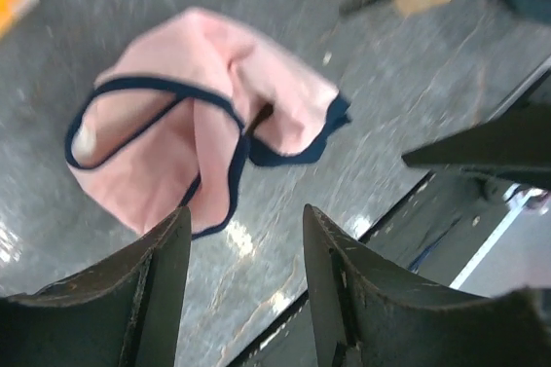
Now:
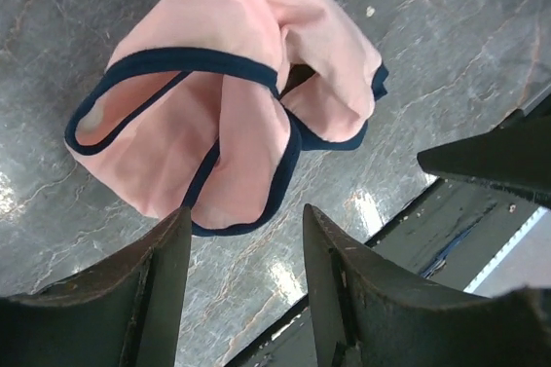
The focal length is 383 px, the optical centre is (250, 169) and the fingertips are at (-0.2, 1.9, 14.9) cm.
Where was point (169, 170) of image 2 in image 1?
[162, 198]
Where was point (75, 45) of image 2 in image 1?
[82, 101]
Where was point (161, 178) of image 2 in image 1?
[155, 204]
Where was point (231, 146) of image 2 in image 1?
[208, 171]
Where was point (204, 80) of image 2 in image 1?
[181, 118]
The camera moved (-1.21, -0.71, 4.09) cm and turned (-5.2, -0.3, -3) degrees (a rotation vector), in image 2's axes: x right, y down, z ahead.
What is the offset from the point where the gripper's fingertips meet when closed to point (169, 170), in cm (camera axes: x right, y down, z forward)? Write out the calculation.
Match in image 1: (162, 198)
Lens distortion: small
Corrected for the turn = (162, 198) rotated by (5.2, 0.3, 3) degrees = (164, 159)
Parallax in y = 159 - 170 = -11 px
Pixels from centre = 159 - 169 = -10 px
Depth = (focal length * move down - pixels from centre * move ahead) / parallax = (383 * (-0.71) - (-10) * 4.09) / (-11) = (-271.93 - (-40.9)) / (-11) = -231.03 / (-11) = 21.0 cm
Right of the camera = (x - centre x) * depth / focal length = (169 - 250) * 21.0 / 383 = -4.4 cm
Down from the camera = (y - centre y) * depth / focal length = (170 - 169) * 21.0 / 383 = 0.1 cm
Offset = (right, down, depth) - fingertips = (-4.4, 0.1, 21.0) - (-0.2, 1.9, 14.9) = (-4.2, -1.8, 6.1) cm
Between the fingers? no
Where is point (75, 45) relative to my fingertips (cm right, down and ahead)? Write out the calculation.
Match in image 1: (82, 101)
Lens distortion: small
Corrected for the turn = (82, 101) rotated by (5.2, 0.3, 3) degrees = (86, 56)
Parallax in x = 86 - 75 = 11 px
Pixels from centre = 86 - 250 = -164 px
Depth = (focal length * move right - pixels from centre * move ahead) / parallax = (383 * (-1.21) - (-164) * 4.09) / 11 = (-463.43 - (-670.76)) / 11 = 207.33 / 11 = 18.8 cm
Right of the camera = (x - centre x) * depth / focal length = (75 - 250) * 18.8 / 383 = -8.6 cm
Down from the camera = (y - centre y) * depth / focal length = (45 - 169) * 18.8 / 383 = -6.1 cm
Offset = (right, down, depth) - fingertips = (-8.6, -6.1, 18.8) - (-0.2, 1.9, 14.9) = (-8.4, -8.0, 3.9) cm
Between the fingers? no
